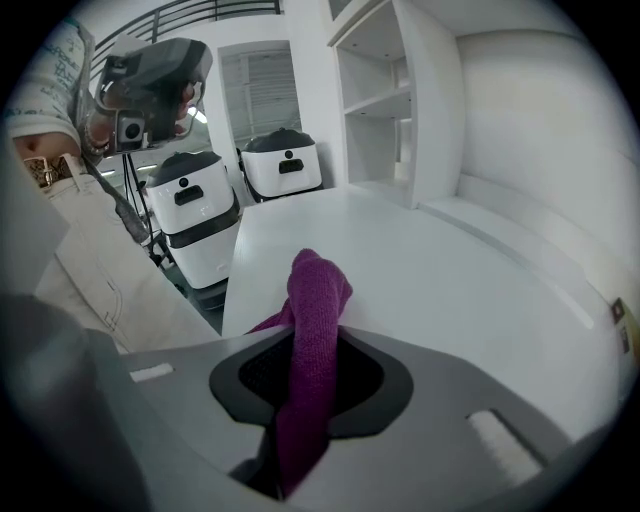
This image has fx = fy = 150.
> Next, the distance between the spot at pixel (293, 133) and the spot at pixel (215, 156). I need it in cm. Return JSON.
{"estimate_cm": 51.4}
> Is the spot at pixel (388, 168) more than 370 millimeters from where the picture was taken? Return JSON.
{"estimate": true}
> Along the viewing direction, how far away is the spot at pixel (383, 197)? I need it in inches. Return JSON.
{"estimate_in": 14.5}
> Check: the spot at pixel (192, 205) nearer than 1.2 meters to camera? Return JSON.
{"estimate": true}
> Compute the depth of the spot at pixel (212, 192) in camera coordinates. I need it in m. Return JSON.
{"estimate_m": 0.745}
